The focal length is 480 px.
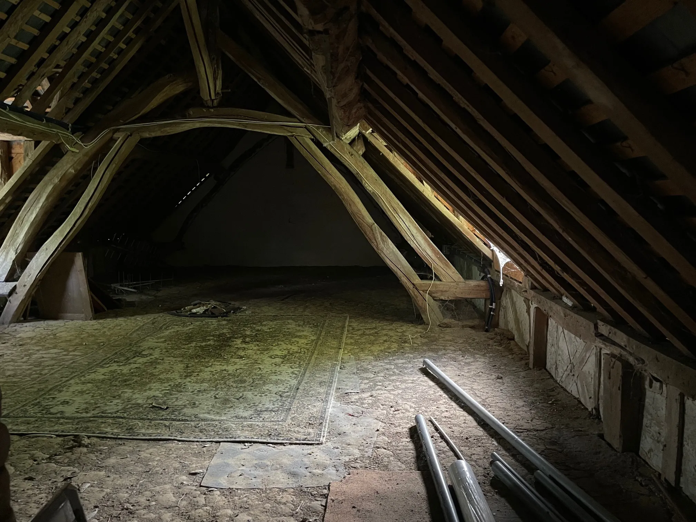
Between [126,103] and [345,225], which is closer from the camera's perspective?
[126,103]

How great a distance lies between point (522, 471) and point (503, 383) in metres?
1.22

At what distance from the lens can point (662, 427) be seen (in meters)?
2.23

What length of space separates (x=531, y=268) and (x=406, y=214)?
1.80 meters

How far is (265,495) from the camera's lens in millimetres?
2162

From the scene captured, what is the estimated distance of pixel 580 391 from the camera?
3113mm

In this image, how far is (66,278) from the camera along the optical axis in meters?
5.57

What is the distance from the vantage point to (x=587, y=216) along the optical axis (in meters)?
1.73

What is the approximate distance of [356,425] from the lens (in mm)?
2859

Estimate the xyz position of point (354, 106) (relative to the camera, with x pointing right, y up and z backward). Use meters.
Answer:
(0.04, 0.97, -3.05)

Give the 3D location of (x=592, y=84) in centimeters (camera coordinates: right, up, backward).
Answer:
(58, 42, -115)

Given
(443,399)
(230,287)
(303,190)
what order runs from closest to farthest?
(443,399) < (230,287) < (303,190)

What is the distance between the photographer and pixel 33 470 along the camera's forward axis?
238 cm

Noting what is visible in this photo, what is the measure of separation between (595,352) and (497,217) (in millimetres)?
993

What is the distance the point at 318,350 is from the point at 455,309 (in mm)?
2517

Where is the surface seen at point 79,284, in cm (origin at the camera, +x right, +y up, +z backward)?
(-306, -27, -553)

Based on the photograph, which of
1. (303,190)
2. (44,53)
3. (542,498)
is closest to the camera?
(542,498)

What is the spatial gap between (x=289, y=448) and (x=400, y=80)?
2.03 meters

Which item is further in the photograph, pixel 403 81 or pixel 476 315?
pixel 476 315

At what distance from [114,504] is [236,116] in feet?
13.0

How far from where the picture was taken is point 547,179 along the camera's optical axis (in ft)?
5.74

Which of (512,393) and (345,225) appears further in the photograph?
(345,225)

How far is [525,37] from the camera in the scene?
4.35ft
